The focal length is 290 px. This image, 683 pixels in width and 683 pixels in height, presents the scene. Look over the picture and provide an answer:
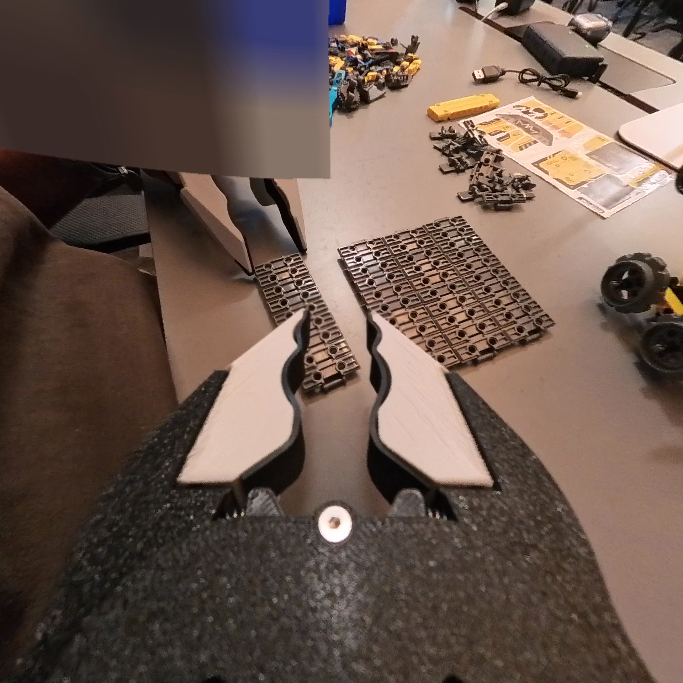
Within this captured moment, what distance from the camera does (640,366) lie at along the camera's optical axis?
189mm

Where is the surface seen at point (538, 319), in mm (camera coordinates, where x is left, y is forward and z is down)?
(-135, 197, -15)

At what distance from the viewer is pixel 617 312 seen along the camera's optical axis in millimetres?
209

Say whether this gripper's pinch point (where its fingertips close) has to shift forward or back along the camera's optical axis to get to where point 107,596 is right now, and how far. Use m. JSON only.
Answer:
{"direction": "back", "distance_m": 0.106}

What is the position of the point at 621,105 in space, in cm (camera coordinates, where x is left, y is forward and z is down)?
(-35.2, 36.0, -29.7)

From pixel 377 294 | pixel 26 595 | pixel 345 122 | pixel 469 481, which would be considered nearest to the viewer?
pixel 469 481

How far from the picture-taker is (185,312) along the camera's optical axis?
20.4 cm

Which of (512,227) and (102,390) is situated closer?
(102,390)

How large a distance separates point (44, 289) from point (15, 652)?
0.171 m

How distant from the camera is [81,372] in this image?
0.153 meters

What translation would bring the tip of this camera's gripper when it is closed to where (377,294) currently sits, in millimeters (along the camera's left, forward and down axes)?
(-26, 54, -20)

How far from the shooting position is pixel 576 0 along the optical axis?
131.3 cm

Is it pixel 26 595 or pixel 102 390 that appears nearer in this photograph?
pixel 26 595

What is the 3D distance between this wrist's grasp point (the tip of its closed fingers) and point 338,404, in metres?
0.057

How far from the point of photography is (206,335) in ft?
0.639

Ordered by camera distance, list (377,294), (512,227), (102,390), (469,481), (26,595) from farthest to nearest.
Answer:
(512,227) → (377,294) → (102,390) → (26,595) → (469,481)

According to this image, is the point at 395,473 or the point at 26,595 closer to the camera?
the point at 395,473

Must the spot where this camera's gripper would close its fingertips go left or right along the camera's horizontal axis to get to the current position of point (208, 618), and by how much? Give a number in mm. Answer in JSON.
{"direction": "left", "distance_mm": 19}

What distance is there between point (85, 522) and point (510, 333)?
0.245 metres

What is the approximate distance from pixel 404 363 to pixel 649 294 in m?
0.195

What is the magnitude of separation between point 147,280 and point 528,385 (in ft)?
0.923

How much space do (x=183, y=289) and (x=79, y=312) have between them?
0.200 ft

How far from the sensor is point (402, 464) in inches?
2.66

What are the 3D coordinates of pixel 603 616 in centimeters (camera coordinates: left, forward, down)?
(-4.1, 4.5, 4.3)

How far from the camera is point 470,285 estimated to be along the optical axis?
0.691 ft

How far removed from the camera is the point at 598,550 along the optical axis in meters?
0.140

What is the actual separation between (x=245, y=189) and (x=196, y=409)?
255 mm
